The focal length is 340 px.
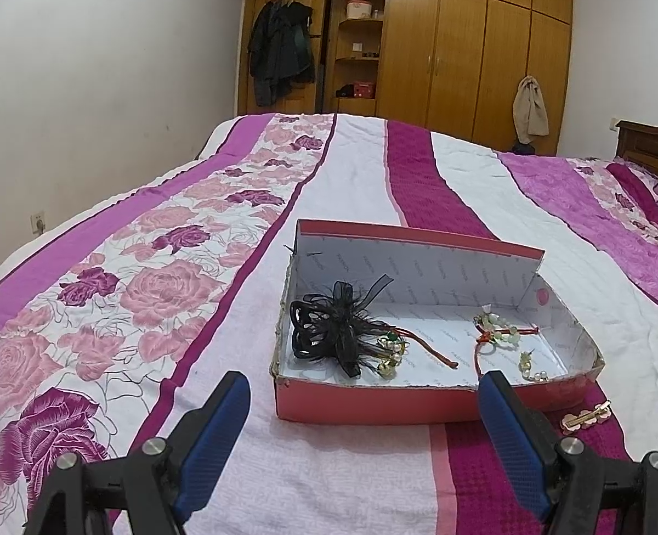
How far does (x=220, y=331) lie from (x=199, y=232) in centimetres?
22.0

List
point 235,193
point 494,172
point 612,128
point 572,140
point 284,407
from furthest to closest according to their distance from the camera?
point 572,140 → point 612,128 → point 494,172 → point 235,193 → point 284,407

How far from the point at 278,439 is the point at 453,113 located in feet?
8.696

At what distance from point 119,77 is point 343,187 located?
165.5 centimetres

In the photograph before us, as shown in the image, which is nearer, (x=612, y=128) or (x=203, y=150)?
(x=203, y=150)

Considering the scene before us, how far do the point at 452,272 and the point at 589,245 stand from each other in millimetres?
498

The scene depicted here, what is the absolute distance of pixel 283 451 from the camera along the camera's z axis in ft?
0.625

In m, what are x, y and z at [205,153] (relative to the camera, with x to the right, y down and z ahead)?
(-0.443, -0.404, 1.095)

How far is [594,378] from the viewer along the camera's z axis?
0.675 feet

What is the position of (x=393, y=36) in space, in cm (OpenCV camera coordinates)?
(43.6, -175.6, 207.8)

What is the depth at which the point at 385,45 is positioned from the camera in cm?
212.1

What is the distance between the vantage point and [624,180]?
42.15 inches

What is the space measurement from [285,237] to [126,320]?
9.66 inches

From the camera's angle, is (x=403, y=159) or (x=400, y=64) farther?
(x=400, y=64)

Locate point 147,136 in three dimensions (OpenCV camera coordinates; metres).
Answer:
(-1.167, -0.841, 1.815)

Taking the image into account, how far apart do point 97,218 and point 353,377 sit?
1.892 ft

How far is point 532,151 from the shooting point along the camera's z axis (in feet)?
7.315

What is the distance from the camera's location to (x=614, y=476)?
0.046m

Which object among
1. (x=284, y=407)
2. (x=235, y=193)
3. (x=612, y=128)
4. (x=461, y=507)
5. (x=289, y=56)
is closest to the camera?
(x=461, y=507)

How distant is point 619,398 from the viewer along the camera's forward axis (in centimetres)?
21.3

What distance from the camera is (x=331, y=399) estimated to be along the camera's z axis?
0.645ft

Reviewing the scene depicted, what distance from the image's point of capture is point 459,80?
215.9 cm
